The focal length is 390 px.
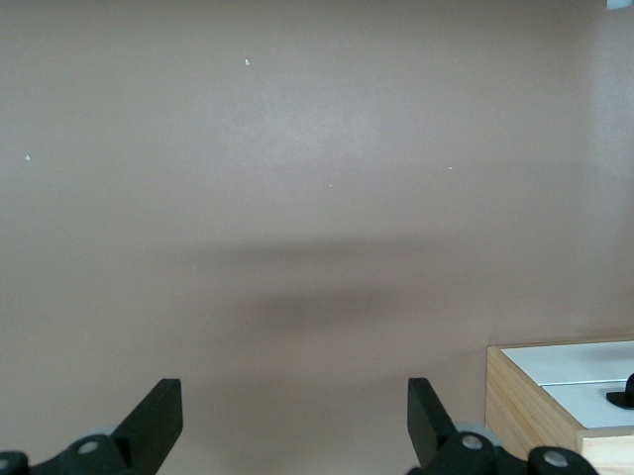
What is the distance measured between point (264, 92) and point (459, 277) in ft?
1.21

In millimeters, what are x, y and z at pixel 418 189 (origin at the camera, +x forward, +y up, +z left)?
(525, 72, -135)

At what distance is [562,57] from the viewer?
1.636 ft

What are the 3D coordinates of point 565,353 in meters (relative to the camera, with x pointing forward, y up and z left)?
(0.530, -0.156, -0.341)

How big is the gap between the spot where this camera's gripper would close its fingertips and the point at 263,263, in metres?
0.38

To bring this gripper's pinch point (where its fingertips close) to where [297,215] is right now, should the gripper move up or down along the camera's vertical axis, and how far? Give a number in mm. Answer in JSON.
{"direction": "up", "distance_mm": 99}

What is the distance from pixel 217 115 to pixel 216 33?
0.10 m

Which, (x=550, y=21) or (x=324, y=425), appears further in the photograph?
(x=324, y=425)

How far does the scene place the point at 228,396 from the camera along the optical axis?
570 millimetres

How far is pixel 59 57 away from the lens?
19.16 inches

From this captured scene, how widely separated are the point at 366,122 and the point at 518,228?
0.26m

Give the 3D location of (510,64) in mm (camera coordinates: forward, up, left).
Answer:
(499, 233, -250)

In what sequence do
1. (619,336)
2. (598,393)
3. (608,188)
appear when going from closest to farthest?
(598,393) → (608,188) → (619,336)

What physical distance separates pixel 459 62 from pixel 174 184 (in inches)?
16.11

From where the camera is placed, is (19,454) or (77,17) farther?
(77,17)

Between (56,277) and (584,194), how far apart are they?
747mm

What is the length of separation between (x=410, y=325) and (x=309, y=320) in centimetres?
14.7

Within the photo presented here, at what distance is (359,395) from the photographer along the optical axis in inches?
22.63

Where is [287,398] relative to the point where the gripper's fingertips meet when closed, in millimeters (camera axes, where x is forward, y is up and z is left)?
(409, -172, 38)

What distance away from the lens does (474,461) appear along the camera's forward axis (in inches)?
3.80

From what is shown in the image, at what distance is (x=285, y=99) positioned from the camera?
502mm

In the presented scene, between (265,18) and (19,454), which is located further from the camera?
(265,18)

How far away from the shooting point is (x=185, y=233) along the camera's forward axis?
1.732ft

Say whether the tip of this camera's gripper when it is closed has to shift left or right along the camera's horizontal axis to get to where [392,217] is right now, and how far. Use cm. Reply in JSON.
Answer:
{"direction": "right", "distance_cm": 11.1}

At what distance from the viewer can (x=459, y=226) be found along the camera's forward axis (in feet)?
1.75

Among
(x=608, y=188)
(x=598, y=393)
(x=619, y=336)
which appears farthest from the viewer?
(x=619, y=336)

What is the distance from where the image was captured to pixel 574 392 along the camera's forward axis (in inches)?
17.22
